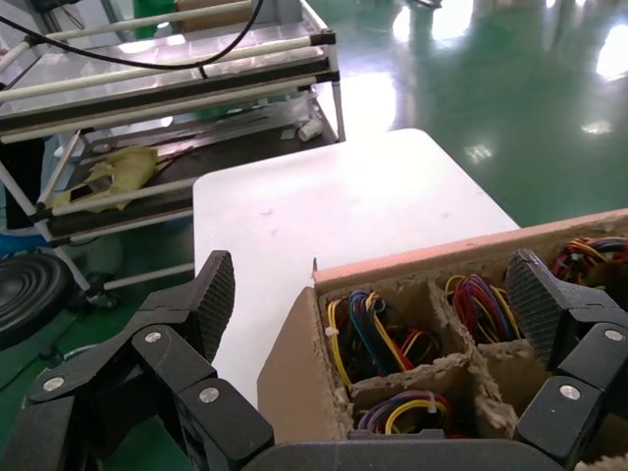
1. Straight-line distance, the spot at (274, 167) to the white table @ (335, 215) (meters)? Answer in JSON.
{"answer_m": 0.26}
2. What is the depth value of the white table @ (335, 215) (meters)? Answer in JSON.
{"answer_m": 0.86}
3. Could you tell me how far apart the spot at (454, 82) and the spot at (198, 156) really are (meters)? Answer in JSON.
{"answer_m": 2.22}
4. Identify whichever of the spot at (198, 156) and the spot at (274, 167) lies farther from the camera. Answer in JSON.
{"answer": "spot at (198, 156)"}
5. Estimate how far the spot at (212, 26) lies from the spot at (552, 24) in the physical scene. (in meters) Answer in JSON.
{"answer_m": 3.46}
